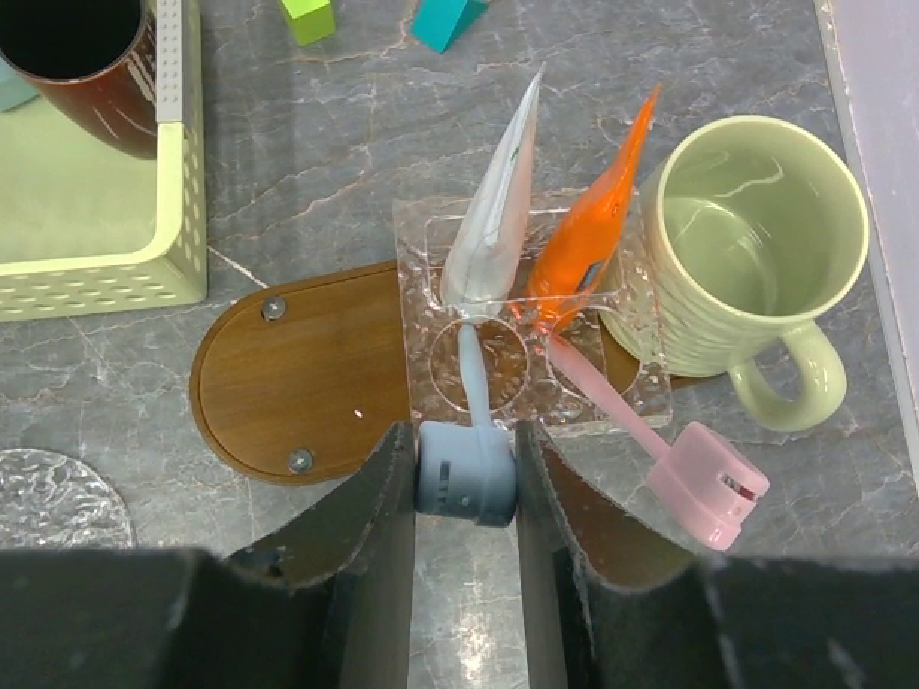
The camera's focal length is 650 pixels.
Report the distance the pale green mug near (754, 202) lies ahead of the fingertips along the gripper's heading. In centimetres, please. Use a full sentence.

Only counting the approach direction, the pale green mug near (754, 202) is forward of the fingertip plane by 18.3 centimetres.

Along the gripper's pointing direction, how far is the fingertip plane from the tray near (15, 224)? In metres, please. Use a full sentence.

Only counting the approach direction, the tray near (15, 224) is forward of the fingertip plane by 0.194 metres.

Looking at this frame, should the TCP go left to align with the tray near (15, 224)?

yes

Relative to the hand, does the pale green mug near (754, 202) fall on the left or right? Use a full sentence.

In the photo, the pale green mug near (754, 202) is found to the right of the gripper.

